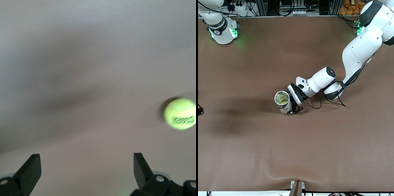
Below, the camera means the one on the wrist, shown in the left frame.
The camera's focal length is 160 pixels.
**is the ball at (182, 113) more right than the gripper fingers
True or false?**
true

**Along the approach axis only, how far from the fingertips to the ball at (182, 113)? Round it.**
0.17 metres

